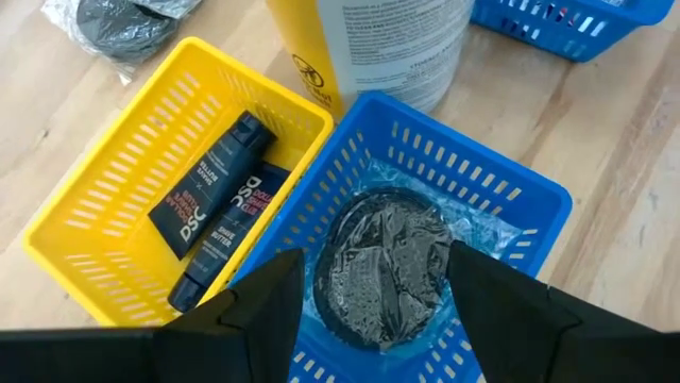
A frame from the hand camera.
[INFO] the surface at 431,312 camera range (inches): 7
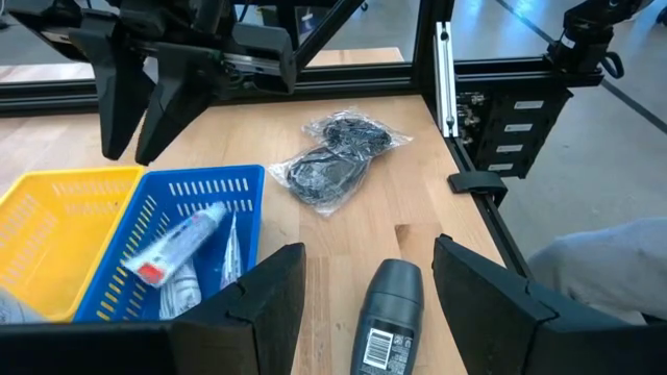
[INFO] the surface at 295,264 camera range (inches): 3
